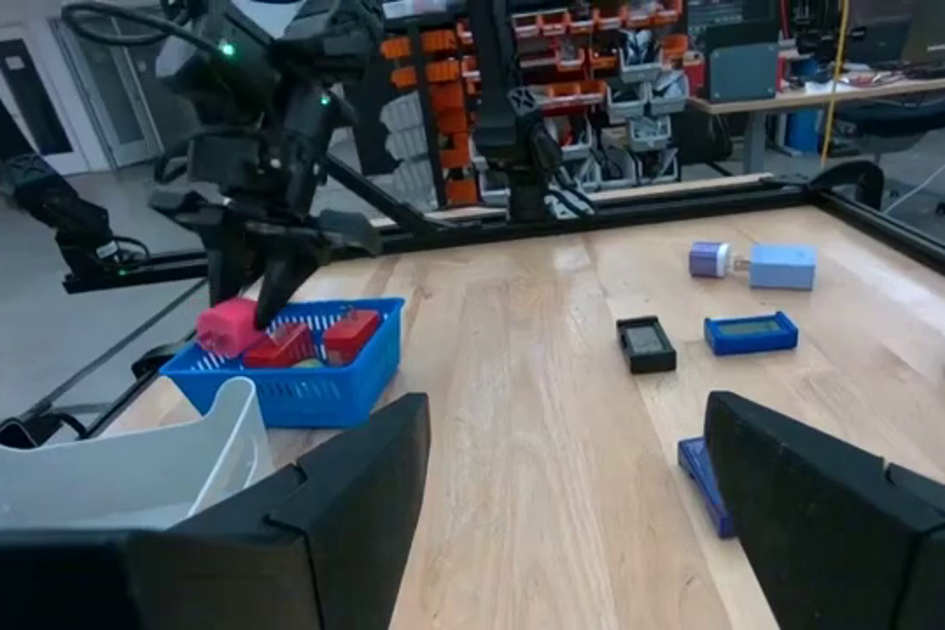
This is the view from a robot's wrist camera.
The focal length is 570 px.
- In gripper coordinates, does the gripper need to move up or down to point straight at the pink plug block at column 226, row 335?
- down
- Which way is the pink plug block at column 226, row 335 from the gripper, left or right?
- left
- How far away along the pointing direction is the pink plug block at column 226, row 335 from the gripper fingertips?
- 285 millimetres
